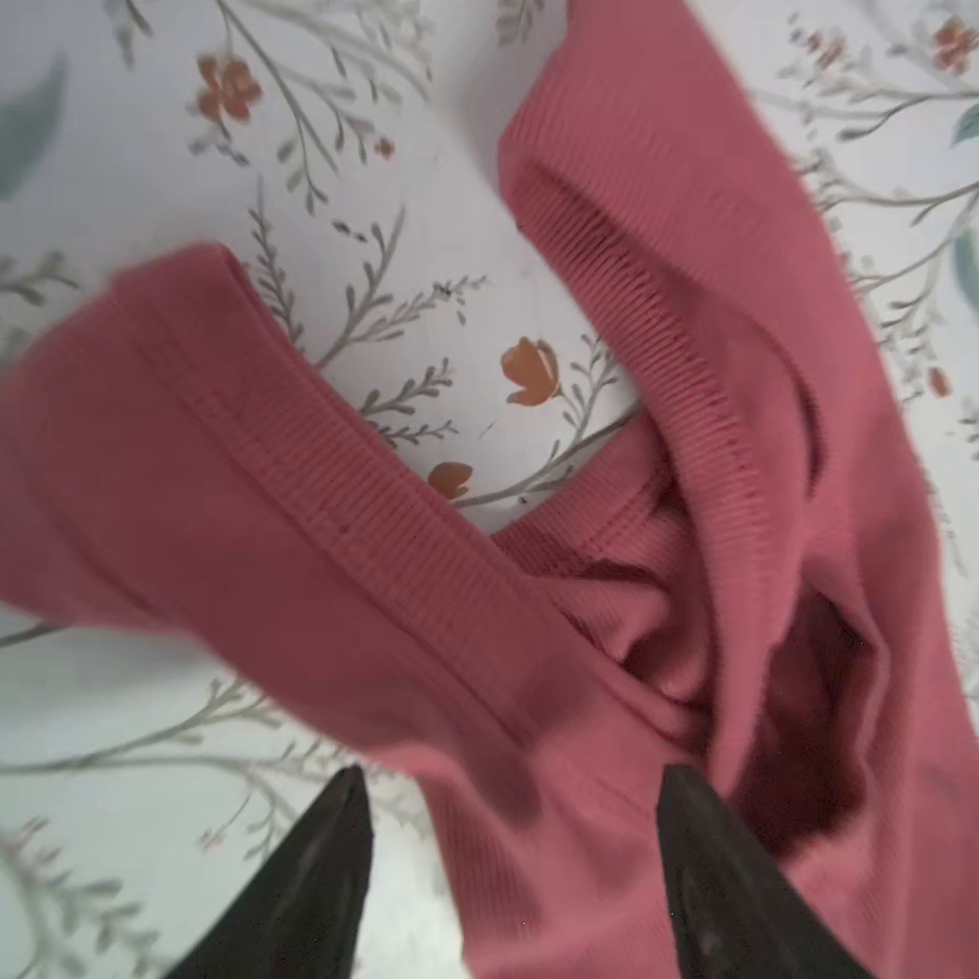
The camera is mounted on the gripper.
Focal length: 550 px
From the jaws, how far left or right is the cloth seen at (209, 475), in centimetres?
left 6.2 centimetres
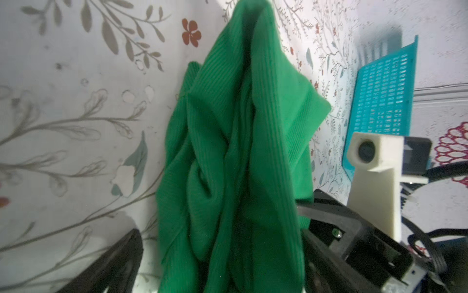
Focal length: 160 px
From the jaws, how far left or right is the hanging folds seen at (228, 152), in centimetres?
right 0.5 centimetres
